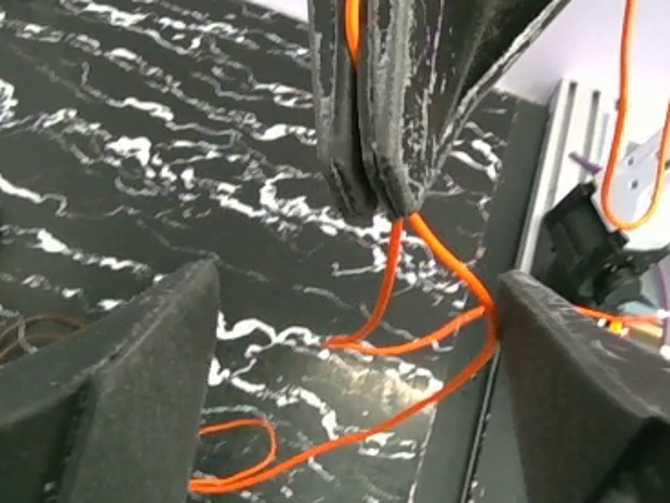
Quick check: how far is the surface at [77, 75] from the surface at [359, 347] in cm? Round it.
Straight line: 41 cm.
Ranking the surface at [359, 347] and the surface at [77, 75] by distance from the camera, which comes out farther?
That would be the surface at [77, 75].
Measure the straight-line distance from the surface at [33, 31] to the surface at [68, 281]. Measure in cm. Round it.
My estimate is 31 cm.
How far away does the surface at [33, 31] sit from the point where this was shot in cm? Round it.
The surface at [33, 31] sits about 75 cm away.
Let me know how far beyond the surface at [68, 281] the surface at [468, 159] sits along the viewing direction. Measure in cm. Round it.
By about 14 cm.
